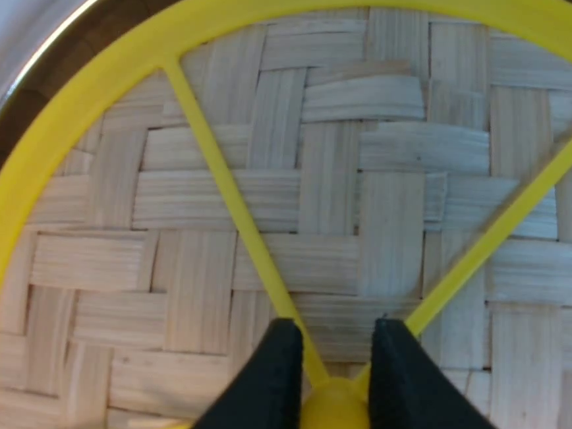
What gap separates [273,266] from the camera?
14.2cm

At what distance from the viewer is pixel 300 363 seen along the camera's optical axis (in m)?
0.103

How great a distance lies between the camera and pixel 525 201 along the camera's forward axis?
13.8cm

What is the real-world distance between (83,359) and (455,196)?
99 mm

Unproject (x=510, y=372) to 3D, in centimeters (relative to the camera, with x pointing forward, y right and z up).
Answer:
(12.7, 4.9, -3.4)

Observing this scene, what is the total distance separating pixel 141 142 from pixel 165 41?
0.093 ft

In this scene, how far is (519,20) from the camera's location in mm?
145

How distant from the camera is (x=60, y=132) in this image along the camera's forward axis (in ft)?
0.537

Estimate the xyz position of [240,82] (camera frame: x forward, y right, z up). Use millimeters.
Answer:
(156, -12, 34)

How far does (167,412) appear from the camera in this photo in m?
0.140

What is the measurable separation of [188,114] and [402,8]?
0.061 m

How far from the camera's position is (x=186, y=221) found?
5.90 inches

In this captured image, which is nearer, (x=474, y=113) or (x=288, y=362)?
(x=288, y=362)

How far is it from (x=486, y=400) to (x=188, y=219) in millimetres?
81

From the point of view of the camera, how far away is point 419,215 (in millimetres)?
138

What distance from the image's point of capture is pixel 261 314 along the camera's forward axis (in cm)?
14.0

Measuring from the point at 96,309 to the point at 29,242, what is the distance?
27 mm

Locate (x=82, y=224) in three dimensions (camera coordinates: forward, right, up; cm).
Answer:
(15.6, -5.2, -0.3)

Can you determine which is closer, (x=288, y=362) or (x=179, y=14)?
(x=288, y=362)

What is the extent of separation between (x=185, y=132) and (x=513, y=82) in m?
0.084
